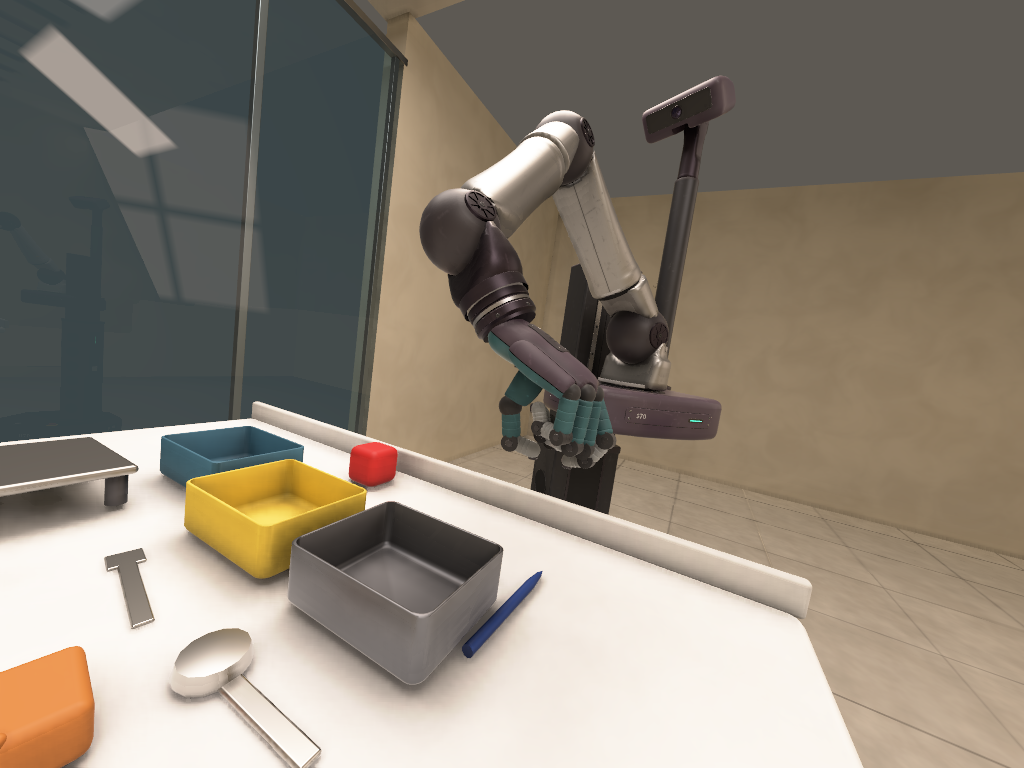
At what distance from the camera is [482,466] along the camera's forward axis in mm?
3398

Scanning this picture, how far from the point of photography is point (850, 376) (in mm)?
3408

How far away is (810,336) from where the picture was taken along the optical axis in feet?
11.60

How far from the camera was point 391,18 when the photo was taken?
2295mm

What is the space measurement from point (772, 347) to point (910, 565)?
1986 millimetres

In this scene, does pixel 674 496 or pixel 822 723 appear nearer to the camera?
pixel 822 723

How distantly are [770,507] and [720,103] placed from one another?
3698 mm

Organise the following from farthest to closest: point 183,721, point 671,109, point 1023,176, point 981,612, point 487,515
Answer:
1. point 1023,176
2. point 981,612
3. point 671,109
4. point 487,515
5. point 183,721

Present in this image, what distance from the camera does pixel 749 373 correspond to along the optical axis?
12.362ft

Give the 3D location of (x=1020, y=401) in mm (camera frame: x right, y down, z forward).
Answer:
(4077, 140, 2938)

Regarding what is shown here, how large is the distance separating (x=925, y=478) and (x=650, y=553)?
445.3cm

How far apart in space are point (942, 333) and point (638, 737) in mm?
4668

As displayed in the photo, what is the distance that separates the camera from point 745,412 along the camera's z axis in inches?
149.25

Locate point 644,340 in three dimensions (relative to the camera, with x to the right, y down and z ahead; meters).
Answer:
(0.240, -0.079, 0.664)

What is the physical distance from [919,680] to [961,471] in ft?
8.87

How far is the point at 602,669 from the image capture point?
0.901 ft

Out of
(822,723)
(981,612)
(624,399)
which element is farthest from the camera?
(981,612)

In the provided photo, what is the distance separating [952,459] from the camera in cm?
311.8

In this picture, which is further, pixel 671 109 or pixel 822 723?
pixel 671 109

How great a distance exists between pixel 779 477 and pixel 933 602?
1.61 meters

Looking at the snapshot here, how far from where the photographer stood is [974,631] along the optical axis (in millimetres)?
1888

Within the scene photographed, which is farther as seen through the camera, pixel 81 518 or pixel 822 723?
pixel 81 518

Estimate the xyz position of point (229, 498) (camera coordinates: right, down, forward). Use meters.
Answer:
(-0.309, 0.125, 0.401)
